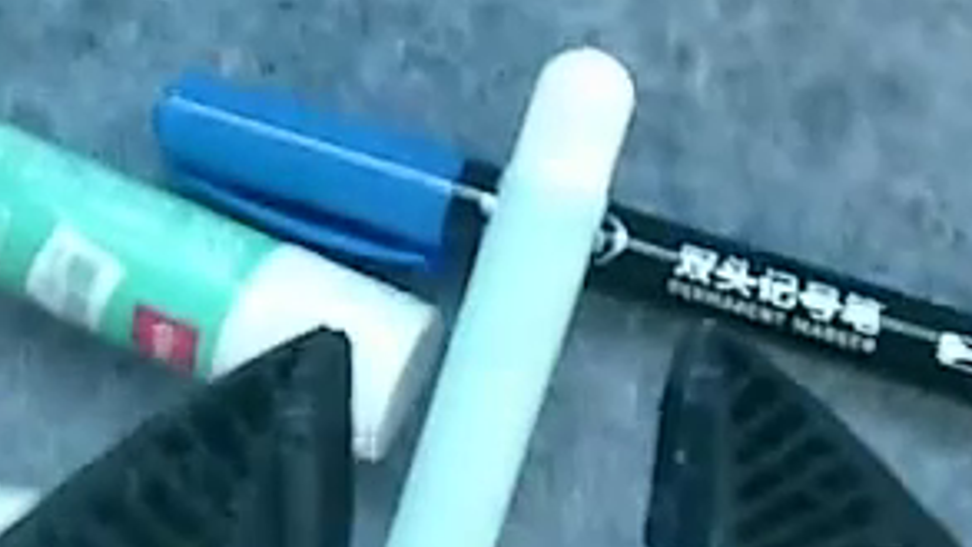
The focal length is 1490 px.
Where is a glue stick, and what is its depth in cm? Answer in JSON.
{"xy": [77, 253], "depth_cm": 18.1}
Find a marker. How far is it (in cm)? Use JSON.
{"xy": [691, 273], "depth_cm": 17.3}
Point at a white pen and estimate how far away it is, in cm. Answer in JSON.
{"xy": [476, 359], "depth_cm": 16.9}
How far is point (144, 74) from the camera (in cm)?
19.7
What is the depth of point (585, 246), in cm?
17.2
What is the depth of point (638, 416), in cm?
18.3
